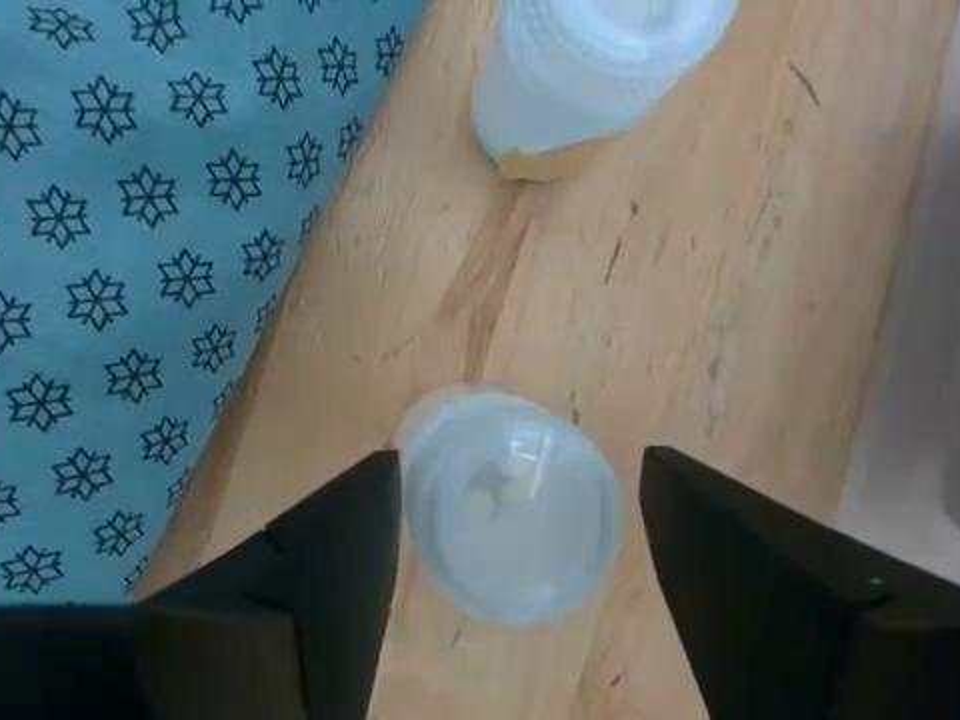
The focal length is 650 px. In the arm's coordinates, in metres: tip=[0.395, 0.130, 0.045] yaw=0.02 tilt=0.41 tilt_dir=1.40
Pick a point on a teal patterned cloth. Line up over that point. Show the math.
Teal patterned cloth: pixel (83, 151)
Where the gripper would land: (518, 473)
Offset right in the image ≈ -0.073 m
Offset up in the image ≈ 0.054 m
Image right, in the arm's axes = (cos(yaw), sin(yaw)) = (cos(0.02), sin(0.02)) = (1.000, 0.020)
Image up, in the arm's axes = (-sin(yaw), cos(yaw)) = (-0.020, 1.000)
Move = offset right * image right + offset up * image up = -0.073 * (1.000, 0.020) + 0.054 * (-0.020, 1.000) = (-0.074, 0.053) m
Target = tip + move = (0.395, 0.130) + (-0.074, 0.053) = (0.321, 0.183) m
Length of the move = sqrt((-0.074)^2 + 0.053^2) = 0.091 m
Lined up before moving (within 0.02 m)? 0.091 >= 0.02, so no
